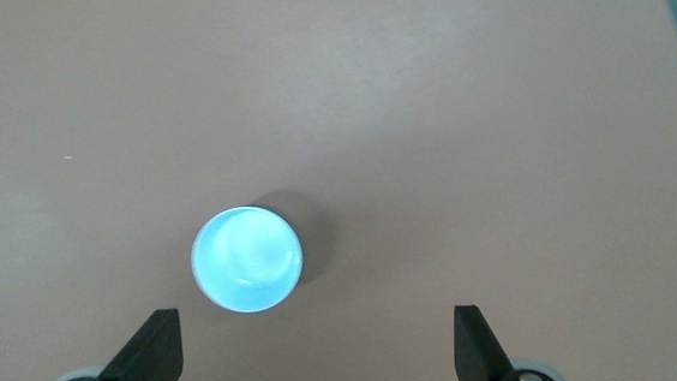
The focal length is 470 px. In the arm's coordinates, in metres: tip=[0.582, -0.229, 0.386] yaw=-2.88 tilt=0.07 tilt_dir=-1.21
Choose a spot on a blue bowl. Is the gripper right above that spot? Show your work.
Blue bowl: at (247, 252)
Spot straight below the gripper: (339, 179)
Offset right in the picture ≈ -0.111 m
Offset up in the picture ≈ -0.086 m
Picture right, in the arm's axes = (cos(yaw), sin(yaw)) = (cos(-2.88), sin(-2.88)) = (-0.966, -0.259)
Picture up, in the arm's axes = (-sin(yaw), cos(yaw)) = (0.259, -0.966)
Move = offset right * picture right + offset up * picture up = -0.111 * (-0.966, -0.259) + (-0.086) * (0.259, -0.966) = (0.085, 0.112) m
Target = tip + move = (0.582, -0.229) + (0.085, 0.112) = (0.667, -0.117) m
Distance to move = sqrt(0.085^2 + 0.112^2) = 0.141 m
Lined up (within 0.02 m)? 0.141 >= 0.02, so no
